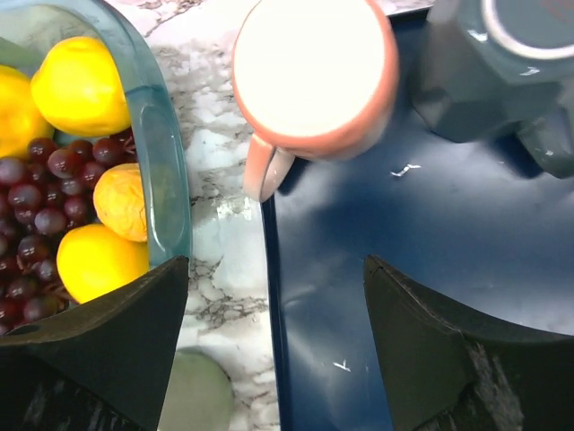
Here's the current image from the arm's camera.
> If a divider were set up midway between the grey-teal mug at [502, 63] and the pink mug at [314, 76], which compartment would the pink mug at [314, 76] end up in, from the camera's view: left or right?
left
> Is pulling the grey-teal mug at [502, 63] to the right in the photo a way to move it away from the pink mug at [314, 76]?
yes
> Where should a text box go to avoid covering the dark blue tray at [421, 269], right or left?
left
